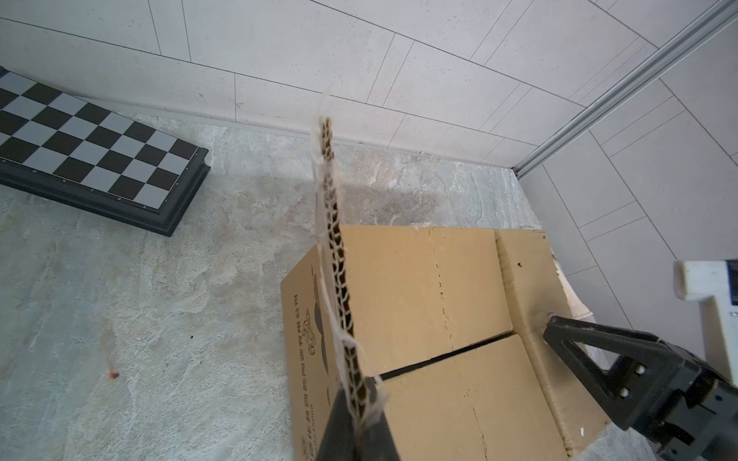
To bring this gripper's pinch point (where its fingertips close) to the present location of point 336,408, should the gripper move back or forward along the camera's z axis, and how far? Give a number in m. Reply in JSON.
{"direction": "back", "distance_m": 0.017}

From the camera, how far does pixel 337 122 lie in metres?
0.54

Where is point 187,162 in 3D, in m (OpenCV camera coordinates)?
(-0.237, -0.110, 0.359)

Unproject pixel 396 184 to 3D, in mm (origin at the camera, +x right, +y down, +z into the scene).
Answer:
(85, -123, 554)

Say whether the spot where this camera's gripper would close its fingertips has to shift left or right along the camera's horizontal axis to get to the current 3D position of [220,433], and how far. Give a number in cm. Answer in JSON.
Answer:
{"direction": "left", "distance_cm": 15.0}

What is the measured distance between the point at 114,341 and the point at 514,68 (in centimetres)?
75.1

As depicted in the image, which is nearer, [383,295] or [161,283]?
[383,295]

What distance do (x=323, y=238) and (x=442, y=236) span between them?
0.19m

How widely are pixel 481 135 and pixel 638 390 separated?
0.60 m

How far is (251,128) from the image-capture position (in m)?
0.47

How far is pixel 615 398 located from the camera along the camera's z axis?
211mm

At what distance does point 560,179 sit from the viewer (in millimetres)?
717

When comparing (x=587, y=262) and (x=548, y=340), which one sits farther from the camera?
(x=587, y=262)

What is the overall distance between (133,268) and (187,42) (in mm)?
306

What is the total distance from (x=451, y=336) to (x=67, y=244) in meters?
0.44

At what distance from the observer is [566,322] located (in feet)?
0.85

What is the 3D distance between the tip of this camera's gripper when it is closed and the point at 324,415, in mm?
118

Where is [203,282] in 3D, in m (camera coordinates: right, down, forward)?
(-0.203, 0.044, 0.339)

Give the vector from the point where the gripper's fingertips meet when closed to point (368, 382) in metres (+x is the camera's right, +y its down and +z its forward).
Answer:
(0.009, 0.033, 0.076)

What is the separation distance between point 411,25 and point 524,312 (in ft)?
1.40

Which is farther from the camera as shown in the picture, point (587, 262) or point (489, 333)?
point (587, 262)

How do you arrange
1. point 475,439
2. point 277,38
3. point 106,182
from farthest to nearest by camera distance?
point 277,38, point 106,182, point 475,439

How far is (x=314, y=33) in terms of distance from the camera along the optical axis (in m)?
0.39

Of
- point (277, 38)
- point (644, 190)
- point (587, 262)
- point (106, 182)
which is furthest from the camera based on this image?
point (587, 262)

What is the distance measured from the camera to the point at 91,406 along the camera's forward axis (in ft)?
0.84

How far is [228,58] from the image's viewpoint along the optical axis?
39.7 cm

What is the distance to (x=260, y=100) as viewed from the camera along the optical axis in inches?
18.31
